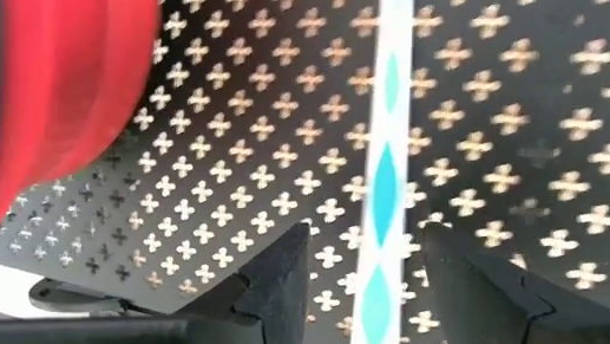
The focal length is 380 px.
A straight line from the spot at (571, 304) to the white stick at (376, 272) would be 58 mm long.
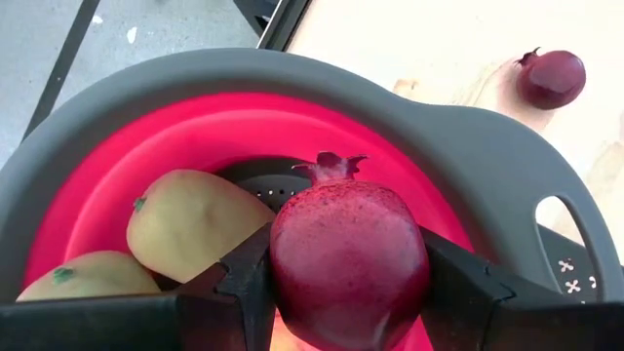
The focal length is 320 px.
A straight line from the red colander at (235, 128) to the spot at (345, 244) would be 77 mm long.
